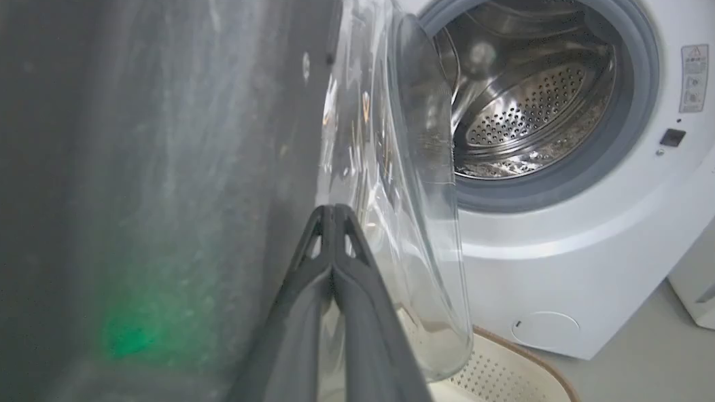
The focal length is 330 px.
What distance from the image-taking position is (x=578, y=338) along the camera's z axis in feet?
2.093

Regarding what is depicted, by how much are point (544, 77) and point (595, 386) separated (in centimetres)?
63.7

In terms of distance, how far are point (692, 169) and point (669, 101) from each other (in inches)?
3.86

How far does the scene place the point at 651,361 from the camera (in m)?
0.707

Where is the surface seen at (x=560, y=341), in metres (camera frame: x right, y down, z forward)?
(0.391, 0.273, 0.654)

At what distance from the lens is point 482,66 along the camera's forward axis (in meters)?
0.774

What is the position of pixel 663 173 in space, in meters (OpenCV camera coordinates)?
(0.415, -0.037, 0.451)

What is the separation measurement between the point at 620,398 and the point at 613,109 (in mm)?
567

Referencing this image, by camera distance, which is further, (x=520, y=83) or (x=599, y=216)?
(x=520, y=83)

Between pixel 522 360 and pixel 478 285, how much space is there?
13.6cm

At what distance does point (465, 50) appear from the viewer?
2.523 ft

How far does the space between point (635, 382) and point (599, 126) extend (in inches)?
21.96

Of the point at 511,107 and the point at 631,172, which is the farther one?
the point at 511,107

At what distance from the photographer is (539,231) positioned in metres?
0.545

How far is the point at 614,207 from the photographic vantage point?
0.495m

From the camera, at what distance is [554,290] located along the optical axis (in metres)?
0.585

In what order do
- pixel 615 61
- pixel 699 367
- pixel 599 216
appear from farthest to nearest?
pixel 699 367 → pixel 599 216 → pixel 615 61

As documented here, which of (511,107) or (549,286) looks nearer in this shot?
(549,286)

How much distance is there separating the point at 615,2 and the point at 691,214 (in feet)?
1.011

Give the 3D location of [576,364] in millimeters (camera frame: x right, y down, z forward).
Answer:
(451, 339, 694)

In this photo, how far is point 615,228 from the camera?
50.0cm

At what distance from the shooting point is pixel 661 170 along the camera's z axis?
0.450 m

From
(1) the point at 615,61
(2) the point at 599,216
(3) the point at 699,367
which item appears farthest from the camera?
(3) the point at 699,367
